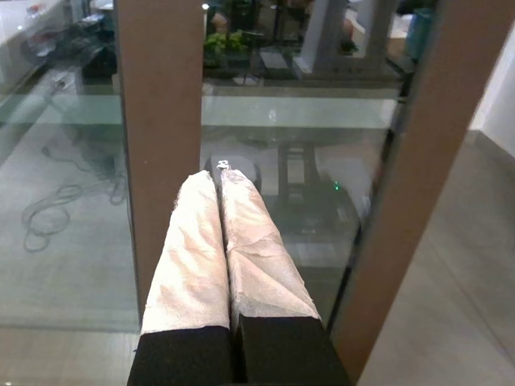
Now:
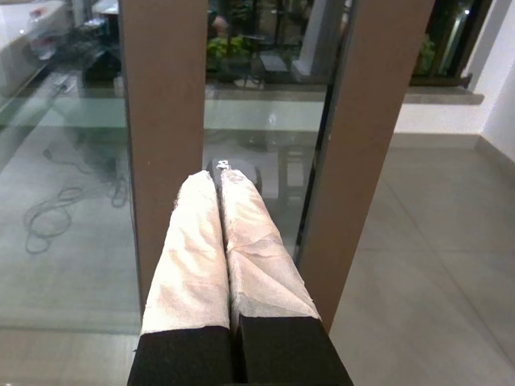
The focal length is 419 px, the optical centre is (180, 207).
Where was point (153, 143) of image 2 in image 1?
[151, 140]
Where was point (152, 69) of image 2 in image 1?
[149, 66]
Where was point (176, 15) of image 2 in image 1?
[174, 10]
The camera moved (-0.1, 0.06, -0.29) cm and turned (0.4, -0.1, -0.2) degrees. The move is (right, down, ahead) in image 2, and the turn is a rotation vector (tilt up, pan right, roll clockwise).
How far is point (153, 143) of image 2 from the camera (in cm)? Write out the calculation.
Same point in image 1: (151, 140)
Lens distortion: small
Corrected for the turn = (151, 140) rotated by (-0.4, 0.1, 0.2) degrees = (152, 143)
Parallax in x = 152 - 153 = -1 px, too small to triangulate
Estimated depth ≈ 45.0 cm
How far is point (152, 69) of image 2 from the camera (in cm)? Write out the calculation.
Same point in image 1: (149, 66)
Lens distortion: small
Corrected for the turn = (149, 66) rotated by (-0.4, 0.1, 0.2) degrees = (150, 69)
Parallax in x = 150 - 152 = -2 px, too small to triangulate
Estimated depth ≈ 40.1 cm
